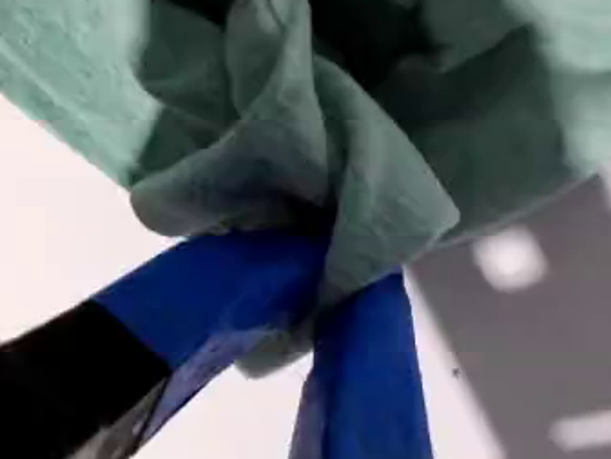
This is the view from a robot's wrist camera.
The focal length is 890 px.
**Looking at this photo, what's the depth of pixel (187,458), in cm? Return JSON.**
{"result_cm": 25.4}

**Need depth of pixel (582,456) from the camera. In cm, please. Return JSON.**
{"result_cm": 18.7}

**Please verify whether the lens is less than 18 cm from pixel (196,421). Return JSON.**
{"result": false}

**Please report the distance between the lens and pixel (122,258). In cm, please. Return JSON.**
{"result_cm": 23.6}

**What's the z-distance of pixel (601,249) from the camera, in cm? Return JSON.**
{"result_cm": 16.5}

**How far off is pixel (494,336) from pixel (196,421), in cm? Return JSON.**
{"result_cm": 9.8}

